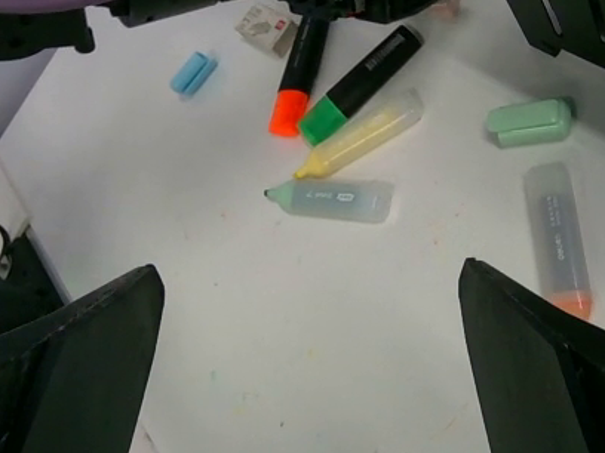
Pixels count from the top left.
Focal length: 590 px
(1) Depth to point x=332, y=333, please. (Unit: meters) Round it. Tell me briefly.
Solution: From where the picture was taken, point x=332, y=333 is about 0.38 meters away.
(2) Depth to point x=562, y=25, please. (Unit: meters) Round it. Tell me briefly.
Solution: From where the picture was taken, point x=562, y=25 is about 0.29 meters away.
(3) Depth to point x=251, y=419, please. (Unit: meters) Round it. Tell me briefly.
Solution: From where the picture was taken, point x=251, y=419 is about 0.40 meters away.
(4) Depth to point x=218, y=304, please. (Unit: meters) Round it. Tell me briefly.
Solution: From where the picture was taken, point x=218, y=304 is about 0.45 meters away.
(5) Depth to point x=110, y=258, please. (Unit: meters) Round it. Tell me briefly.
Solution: From where the picture was taken, point x=110, y=258 is about 0.53 meters away.
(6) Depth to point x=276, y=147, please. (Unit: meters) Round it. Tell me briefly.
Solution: From where the picture was taken, point x=276, y=147 is about 0.45 meters away.
